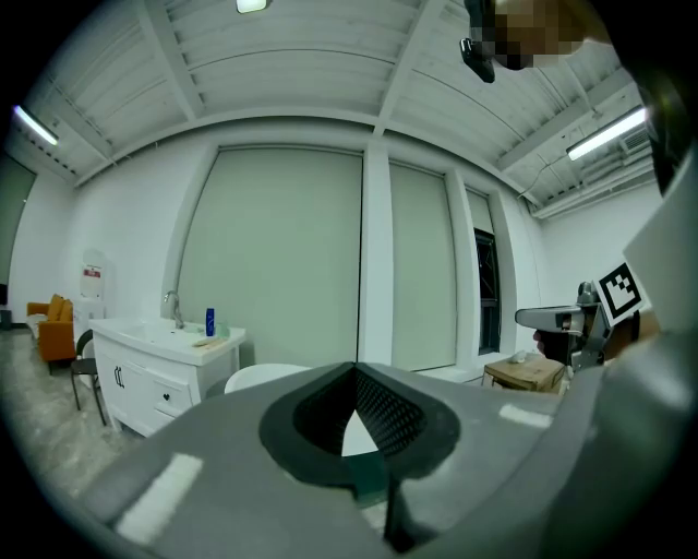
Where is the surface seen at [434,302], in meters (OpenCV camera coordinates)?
(0.741, 0.189, 1.382)

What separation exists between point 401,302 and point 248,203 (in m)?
1.540

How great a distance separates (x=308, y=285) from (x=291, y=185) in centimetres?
90.0

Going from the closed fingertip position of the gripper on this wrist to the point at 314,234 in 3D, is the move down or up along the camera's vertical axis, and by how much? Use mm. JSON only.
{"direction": "up", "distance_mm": 434}

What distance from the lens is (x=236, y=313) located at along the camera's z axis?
1062 millimetres

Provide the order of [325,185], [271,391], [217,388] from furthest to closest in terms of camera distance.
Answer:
[325,185]
[217,388]
[271,391]

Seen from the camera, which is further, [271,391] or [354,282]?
[354,282]

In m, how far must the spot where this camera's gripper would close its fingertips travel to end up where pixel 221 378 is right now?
1.056

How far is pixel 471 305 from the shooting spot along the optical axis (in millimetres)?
1300

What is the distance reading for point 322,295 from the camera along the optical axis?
122.1 centimetres

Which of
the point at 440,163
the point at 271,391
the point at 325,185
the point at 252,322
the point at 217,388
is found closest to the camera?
the point at 271,391

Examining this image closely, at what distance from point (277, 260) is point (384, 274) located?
0.806 meters

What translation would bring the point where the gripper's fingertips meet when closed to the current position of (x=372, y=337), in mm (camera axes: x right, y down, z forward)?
(133, 335, 990)

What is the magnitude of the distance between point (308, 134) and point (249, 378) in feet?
6.353

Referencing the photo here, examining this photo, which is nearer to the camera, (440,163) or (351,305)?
(351,305)

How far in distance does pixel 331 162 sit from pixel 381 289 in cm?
130.2

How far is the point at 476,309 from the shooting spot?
1.275 meters

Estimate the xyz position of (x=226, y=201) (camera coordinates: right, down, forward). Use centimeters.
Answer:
(-108.9, -69.8, 113.5)

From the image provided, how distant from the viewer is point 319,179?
1.328 metres

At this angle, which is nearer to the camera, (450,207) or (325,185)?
(325,185)

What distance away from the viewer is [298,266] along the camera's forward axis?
3.957 feet

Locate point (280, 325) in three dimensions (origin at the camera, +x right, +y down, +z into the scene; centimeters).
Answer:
(-52.2, 32.2, 112.7)

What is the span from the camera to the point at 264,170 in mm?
1233

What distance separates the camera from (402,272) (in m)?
1.354

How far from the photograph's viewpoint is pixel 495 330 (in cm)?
166.2

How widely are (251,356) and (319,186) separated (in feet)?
4.913

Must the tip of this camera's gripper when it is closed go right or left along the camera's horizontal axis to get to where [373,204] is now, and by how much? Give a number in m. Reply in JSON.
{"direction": "right", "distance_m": 0.163}
